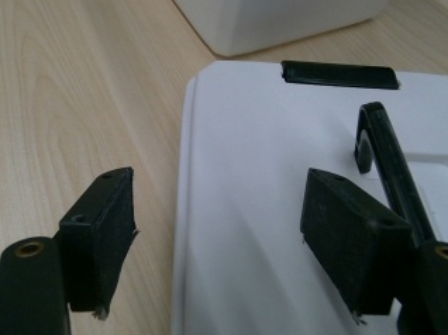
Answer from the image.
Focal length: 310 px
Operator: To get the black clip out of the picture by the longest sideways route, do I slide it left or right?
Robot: Left
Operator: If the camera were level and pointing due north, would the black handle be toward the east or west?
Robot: East
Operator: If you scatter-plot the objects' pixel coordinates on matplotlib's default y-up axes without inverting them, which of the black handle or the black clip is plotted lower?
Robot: The black clip
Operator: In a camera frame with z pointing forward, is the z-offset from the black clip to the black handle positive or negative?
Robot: Negative
